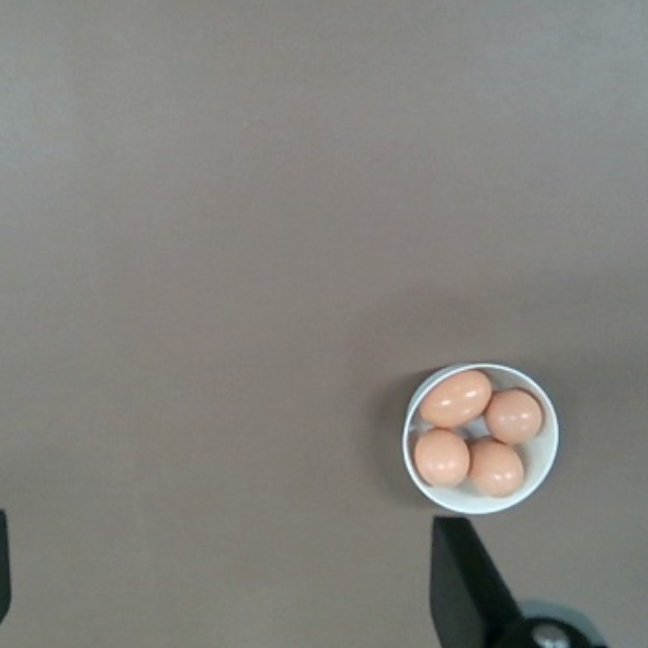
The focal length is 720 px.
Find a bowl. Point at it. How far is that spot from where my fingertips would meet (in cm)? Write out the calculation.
Where the fingertips would meet: pixel (226, 531), depth ≈ 16.4 cm
Bowl: pixel (537, 453), depth ≈ 55.3 cm
Ahead = object depth - fingertip depth = 55.3 - 16.4 = 38.9 cm
Right of the fingertips ≈ 21.3 cm
Down from the fingertips ≈ 8.2 cm
Total distance = √(ahead² + right² + down²) = √(38.9² + 21.3² + 8.2²) = 45.1 cm
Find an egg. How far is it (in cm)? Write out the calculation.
Pixel: (462, 395)
Opposite edges: (423, 416), (488, 384)
Span in pixels = √((488 - 423)² + (416 - 384)²) = 72 px
Physical span ≈ 5.5 cm
Distance = focal length · physical span / span in pixels = 720 · 5.5 / 72 = 55.0 cm
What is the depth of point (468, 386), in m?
0.545
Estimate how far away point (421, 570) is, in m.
0.603
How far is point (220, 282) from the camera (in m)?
0.567
